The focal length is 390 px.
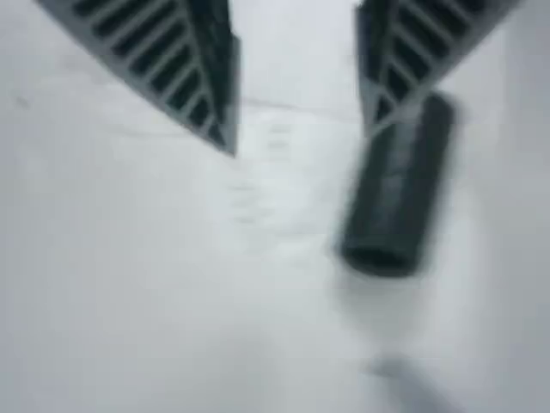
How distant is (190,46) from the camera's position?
7.5cm

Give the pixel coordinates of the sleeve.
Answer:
(397,202)
